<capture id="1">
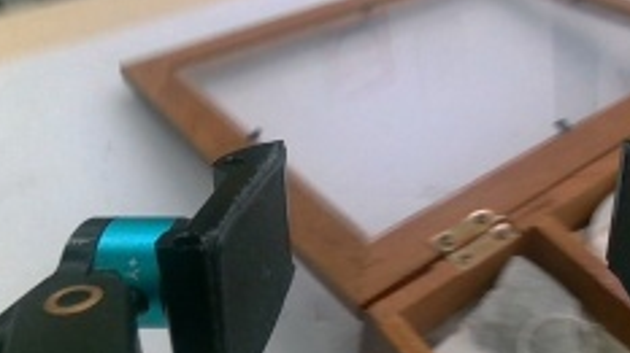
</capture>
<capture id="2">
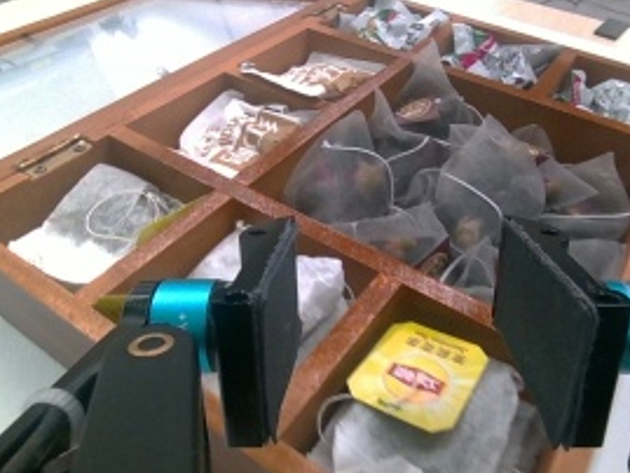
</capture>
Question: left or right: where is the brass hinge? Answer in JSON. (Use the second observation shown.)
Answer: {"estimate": "left"}

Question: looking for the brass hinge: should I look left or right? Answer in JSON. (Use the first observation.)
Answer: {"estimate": "right"}

